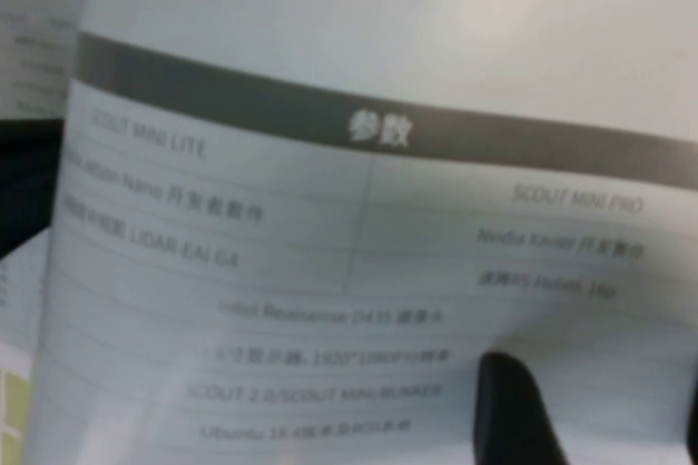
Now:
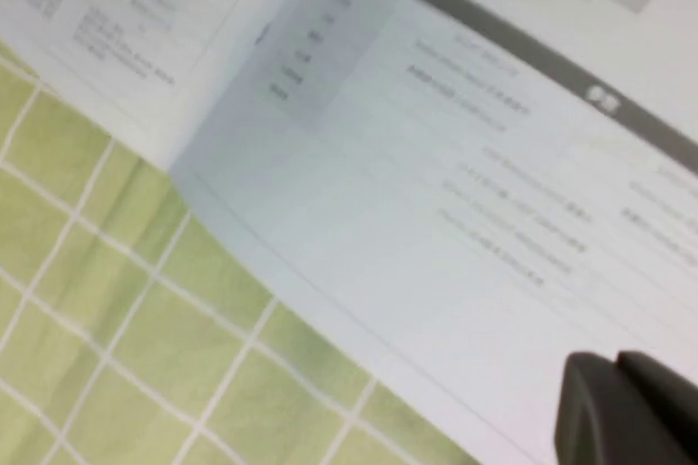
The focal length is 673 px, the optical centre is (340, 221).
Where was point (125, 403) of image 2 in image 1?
out of view
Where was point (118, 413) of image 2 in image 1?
out of view
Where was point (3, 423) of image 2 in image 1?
out of view
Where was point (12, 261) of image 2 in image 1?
out of view
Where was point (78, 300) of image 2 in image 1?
out of view
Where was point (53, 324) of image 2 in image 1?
out of view
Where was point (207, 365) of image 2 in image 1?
out of view
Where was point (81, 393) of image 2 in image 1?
out of view
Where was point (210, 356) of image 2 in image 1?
out of view
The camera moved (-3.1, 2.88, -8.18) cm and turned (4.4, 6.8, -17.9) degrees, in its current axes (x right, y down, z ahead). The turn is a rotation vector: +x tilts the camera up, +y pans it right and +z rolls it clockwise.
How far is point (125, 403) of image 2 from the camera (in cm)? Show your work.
Match in image 1: out of view, so can't triangulate
Depth by eye ≈ 26.9 cm
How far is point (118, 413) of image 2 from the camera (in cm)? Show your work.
Match in image 1: out of view, so can't triangulate
Depth by eye ≈ 27.0 cm
